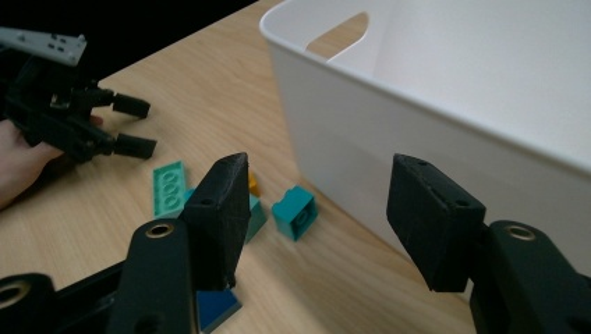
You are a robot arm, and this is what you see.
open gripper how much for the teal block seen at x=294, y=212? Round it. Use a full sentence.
For the teal block seen at x=294, y=212, the width is 4 centimeters.

